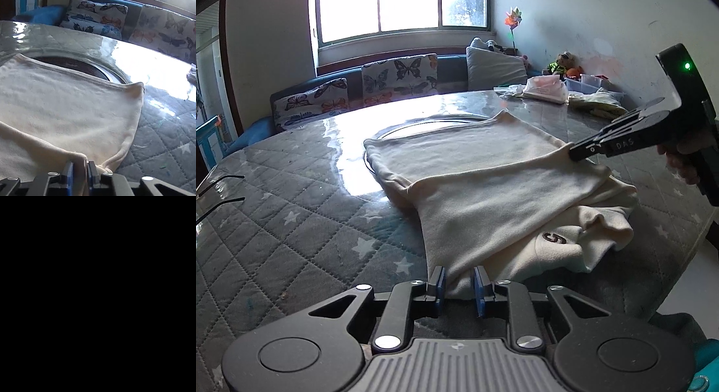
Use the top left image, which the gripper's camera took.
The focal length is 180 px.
How far is it from the garment @ (x=42, y=110) over to point (x=85, y=118)? Answer: about 6.4 centimeters
Determine whether point (x=85, y=118) or point (x=5, y=83) is closer to the camera. Answer: point (x=85, y=118)
Find the depth of the garment @ (x=42, y=110). Answer: about 25.9 centimeters
